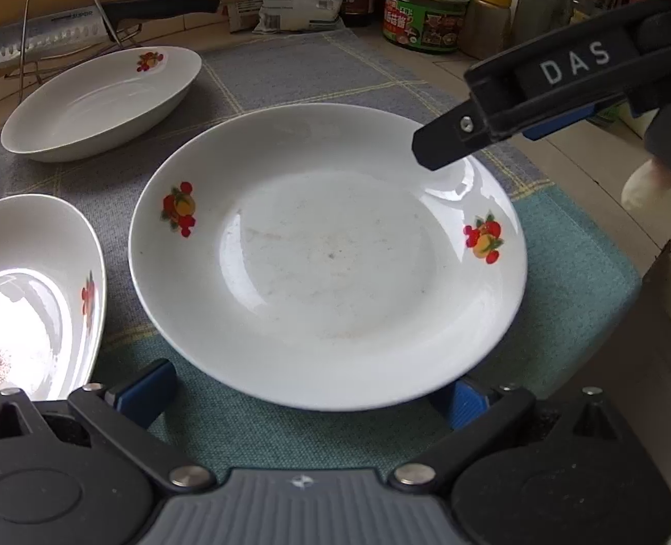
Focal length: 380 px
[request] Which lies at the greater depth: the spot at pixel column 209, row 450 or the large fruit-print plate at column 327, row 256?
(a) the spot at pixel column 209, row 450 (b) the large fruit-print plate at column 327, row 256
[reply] (b)
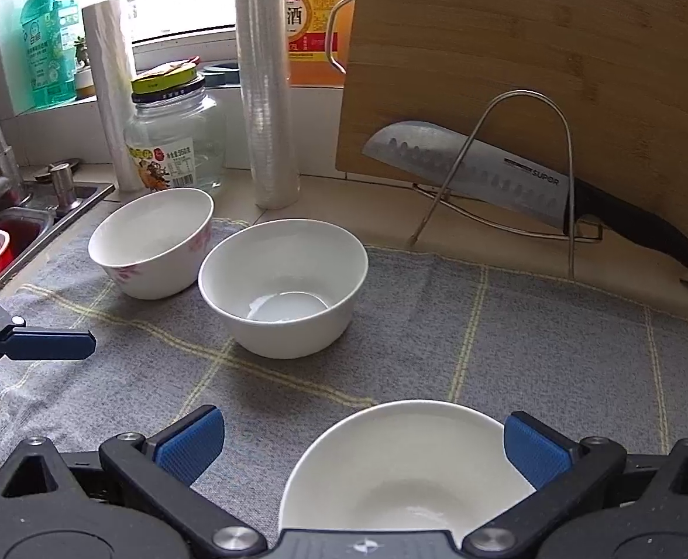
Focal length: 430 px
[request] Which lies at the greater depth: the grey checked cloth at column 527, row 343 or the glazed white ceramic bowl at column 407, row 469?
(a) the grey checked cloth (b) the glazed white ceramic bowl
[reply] (a)
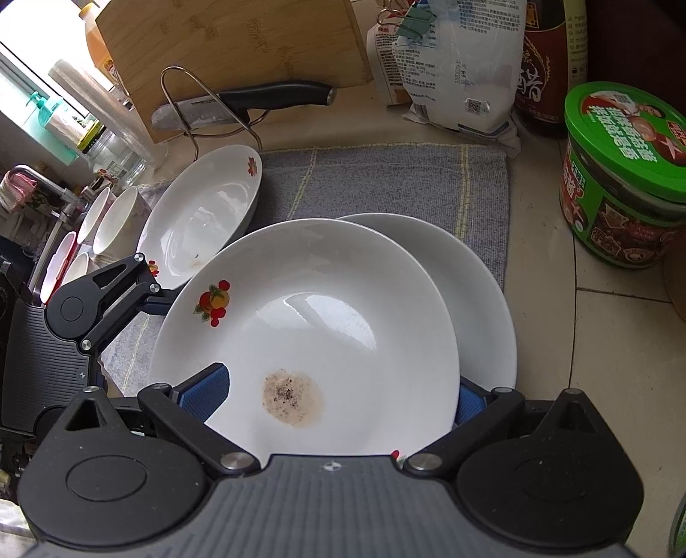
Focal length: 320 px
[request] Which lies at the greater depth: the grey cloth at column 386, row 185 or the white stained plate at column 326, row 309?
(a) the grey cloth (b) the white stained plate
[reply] (a)
